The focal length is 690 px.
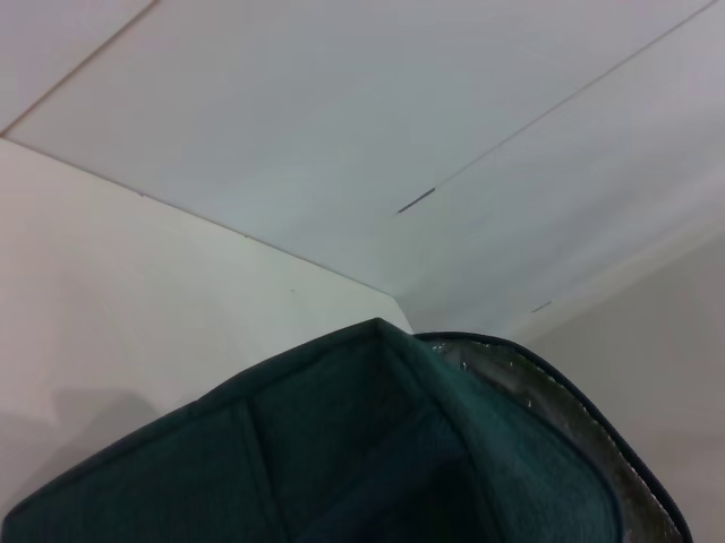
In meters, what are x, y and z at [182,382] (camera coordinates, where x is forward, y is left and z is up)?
(0.402, 0.100, -0.063)

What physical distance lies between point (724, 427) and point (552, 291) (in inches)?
21.88

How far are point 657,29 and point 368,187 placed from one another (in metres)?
0.271

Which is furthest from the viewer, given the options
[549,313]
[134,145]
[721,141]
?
[549,313]

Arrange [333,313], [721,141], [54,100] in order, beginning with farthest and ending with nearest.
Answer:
[721,141] → [333,313] → [54,100]

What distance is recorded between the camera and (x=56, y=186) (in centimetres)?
39.8

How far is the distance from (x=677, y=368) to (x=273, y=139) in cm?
130.9

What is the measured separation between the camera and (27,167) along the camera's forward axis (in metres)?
0.384

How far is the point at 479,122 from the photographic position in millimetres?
584

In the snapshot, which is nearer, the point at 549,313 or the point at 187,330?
the point at 187,330

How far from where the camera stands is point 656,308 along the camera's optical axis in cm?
154.5

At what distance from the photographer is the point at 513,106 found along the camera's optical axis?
0.585 meters

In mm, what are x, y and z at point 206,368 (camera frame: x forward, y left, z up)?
(432, 93, -59)

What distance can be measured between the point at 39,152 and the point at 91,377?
5.71 inches

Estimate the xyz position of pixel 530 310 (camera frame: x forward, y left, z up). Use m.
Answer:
(1.311, -0.332, -0.068)

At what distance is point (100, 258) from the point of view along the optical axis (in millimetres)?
397

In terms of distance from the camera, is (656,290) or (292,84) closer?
(292,84)

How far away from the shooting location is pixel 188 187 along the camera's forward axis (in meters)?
0.490

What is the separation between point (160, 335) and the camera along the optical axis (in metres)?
0.408

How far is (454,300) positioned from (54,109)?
736 mm

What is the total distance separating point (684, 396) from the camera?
1497 mm

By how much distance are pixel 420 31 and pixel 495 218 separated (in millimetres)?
388

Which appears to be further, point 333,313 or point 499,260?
point 499,260
